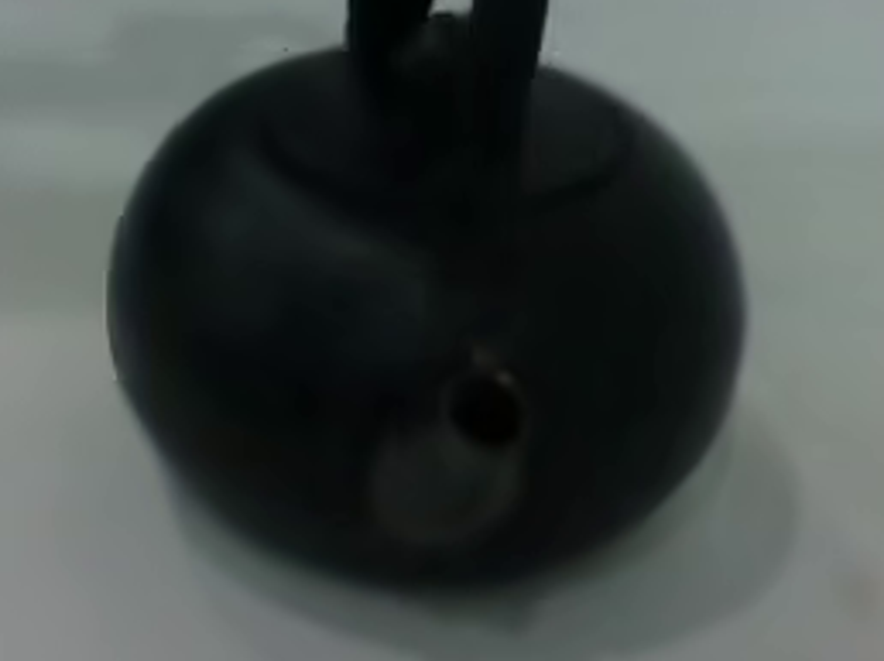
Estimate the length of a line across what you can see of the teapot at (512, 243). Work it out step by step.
Physical size: about 11.2 cm
Edge pixels: (267, 70), (732, 398)
Apparent size = sqrt((732 - 267)^2 + (398 - 70)^2) = 569 px
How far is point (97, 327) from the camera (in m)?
0.486
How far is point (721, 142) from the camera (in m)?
0.595
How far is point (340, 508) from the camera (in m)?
0.378
